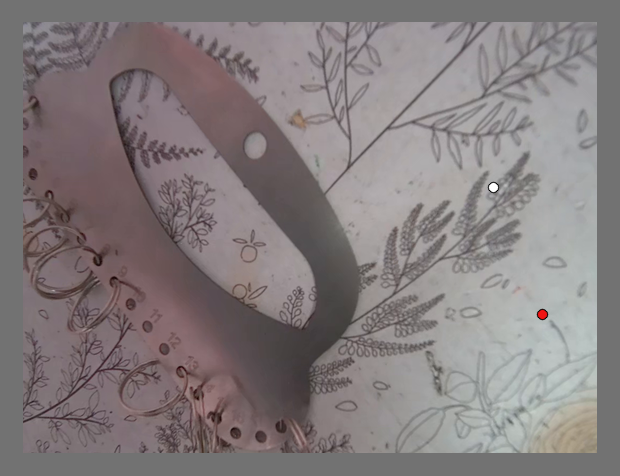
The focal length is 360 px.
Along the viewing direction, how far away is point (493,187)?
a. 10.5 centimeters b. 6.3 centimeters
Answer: a
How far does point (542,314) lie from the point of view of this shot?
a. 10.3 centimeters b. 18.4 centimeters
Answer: a
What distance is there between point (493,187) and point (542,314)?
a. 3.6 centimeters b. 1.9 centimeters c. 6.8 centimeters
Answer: a
